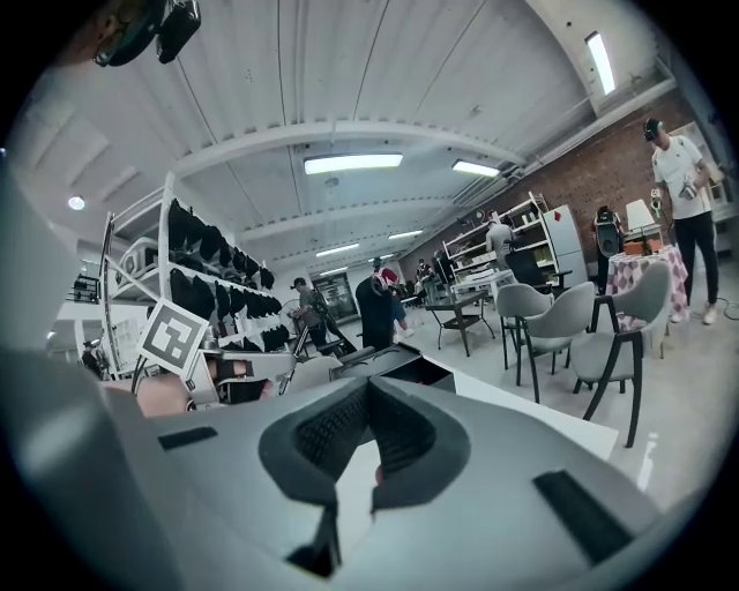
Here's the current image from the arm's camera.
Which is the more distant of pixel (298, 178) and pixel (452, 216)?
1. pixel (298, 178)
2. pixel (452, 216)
2
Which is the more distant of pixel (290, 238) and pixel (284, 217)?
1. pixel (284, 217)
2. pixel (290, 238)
2
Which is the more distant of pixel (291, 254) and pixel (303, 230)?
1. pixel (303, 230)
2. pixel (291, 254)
2
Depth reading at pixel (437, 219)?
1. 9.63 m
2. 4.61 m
2
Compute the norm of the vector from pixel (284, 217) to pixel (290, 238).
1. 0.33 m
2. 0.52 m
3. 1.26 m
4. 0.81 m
4
